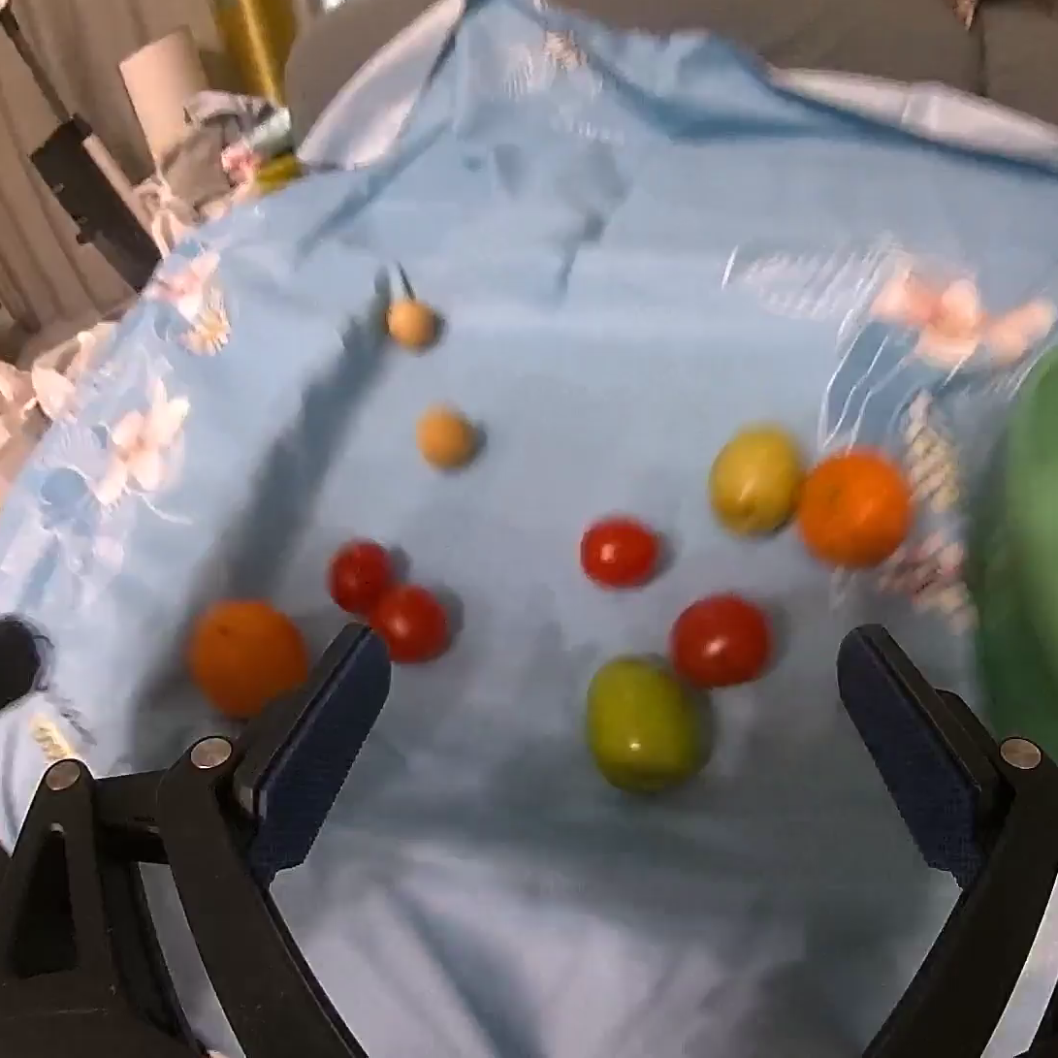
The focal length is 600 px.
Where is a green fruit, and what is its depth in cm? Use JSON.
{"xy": [647, 736], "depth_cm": 15.4}
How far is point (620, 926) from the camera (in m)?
0.133
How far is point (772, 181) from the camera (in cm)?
41.6
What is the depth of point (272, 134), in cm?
58.3
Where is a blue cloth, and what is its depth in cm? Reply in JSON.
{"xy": [657, 250], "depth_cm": 30.9}
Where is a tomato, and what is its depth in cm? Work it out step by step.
Pixel: (717, 635)
Edges: (670, 641), (769, 641)
Size in the image = 769 - 670 = 99 px
Real size ≈ 3.1 cm
Depth = focal length · real size / size in the image = 600 · 3.1 / 99 = 18.8 cm
